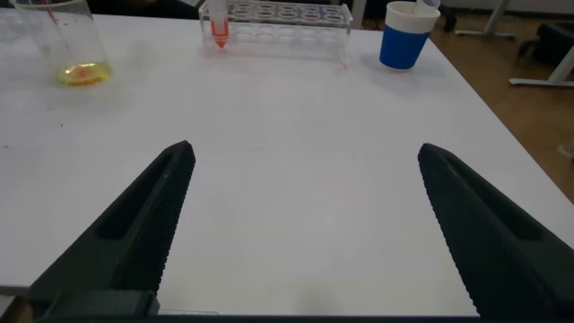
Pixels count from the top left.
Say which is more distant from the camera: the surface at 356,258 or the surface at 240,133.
the surface at 240,133
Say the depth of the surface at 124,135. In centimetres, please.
roughly 34.0 cm
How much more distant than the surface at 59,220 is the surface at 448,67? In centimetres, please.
roughly 24.9 cm
